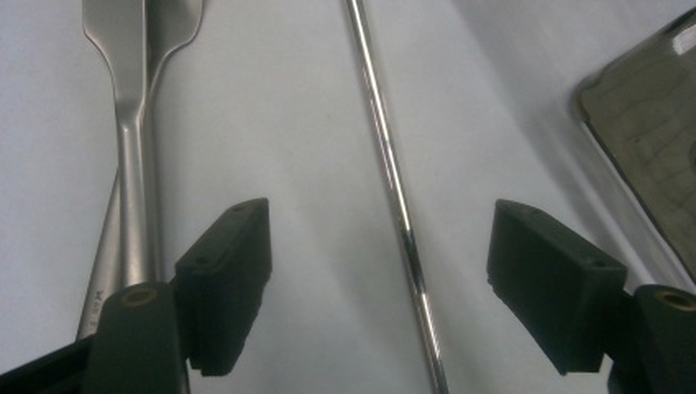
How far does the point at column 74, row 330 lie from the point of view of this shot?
Approximately 0.131 metres.
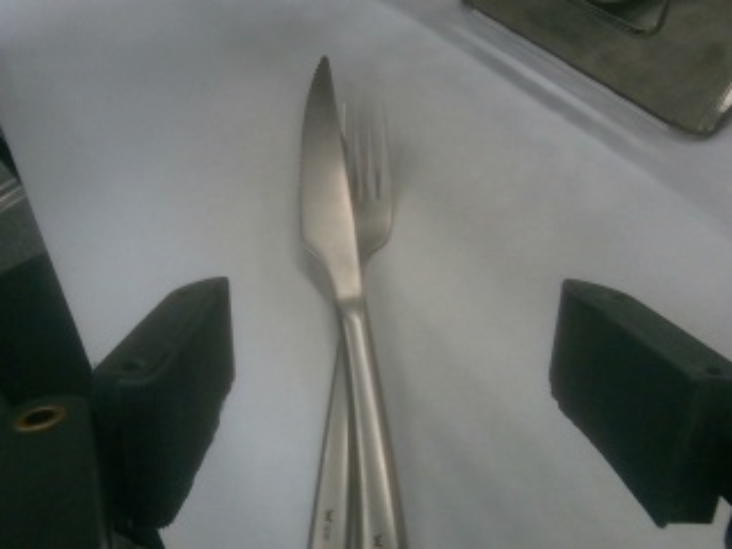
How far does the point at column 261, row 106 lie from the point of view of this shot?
Approximately 0.252 metres.
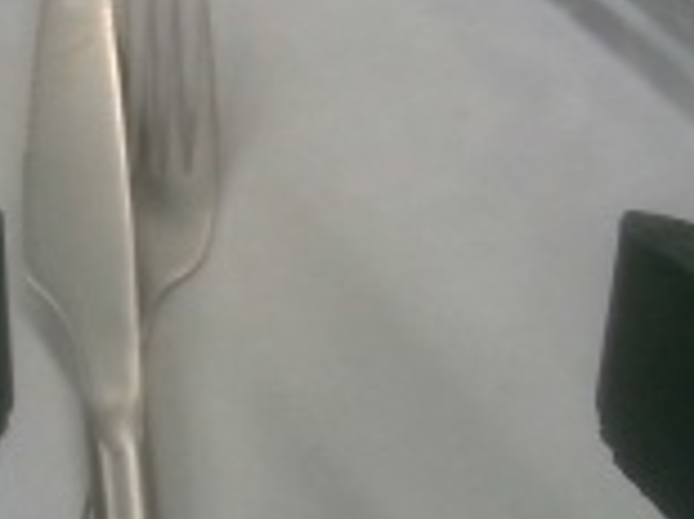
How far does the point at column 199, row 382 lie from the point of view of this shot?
Approximately 0.183 metres.
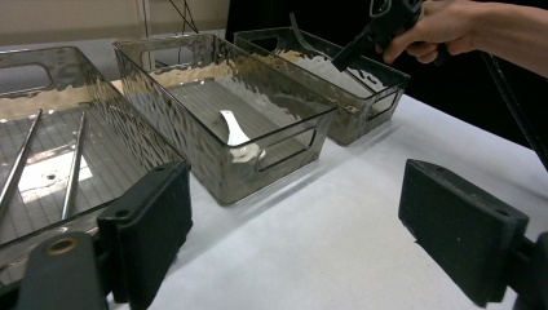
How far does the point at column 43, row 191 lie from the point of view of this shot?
Approximately 0.253 metres.
